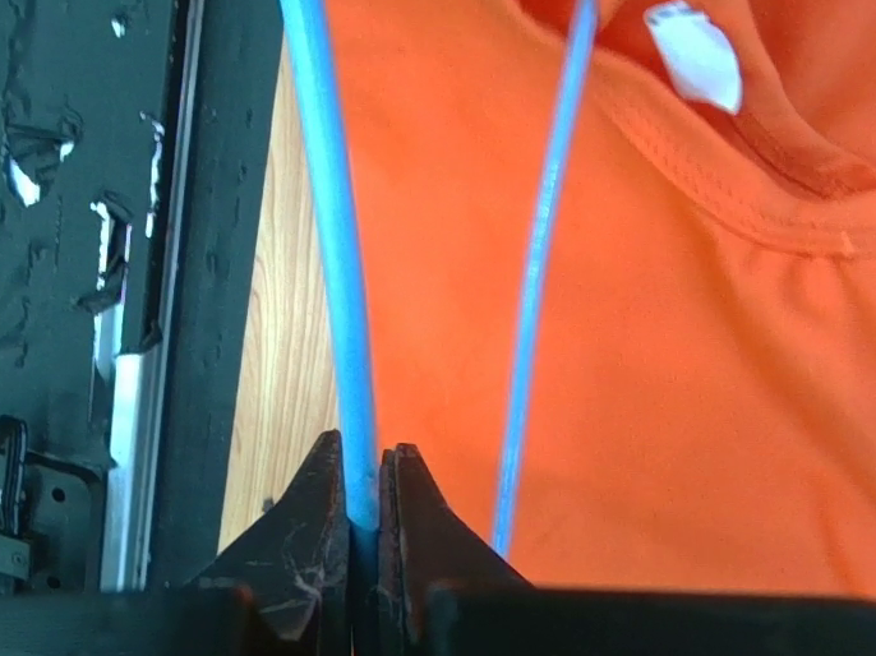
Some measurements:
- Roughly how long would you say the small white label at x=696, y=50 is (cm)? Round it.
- approx. 3 cm
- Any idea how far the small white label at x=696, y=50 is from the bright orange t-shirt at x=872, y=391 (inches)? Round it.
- approx. 4 in
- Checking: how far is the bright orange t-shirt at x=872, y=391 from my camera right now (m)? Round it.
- approx. 0.19 m
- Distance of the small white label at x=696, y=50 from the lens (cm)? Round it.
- approx. 19 cm
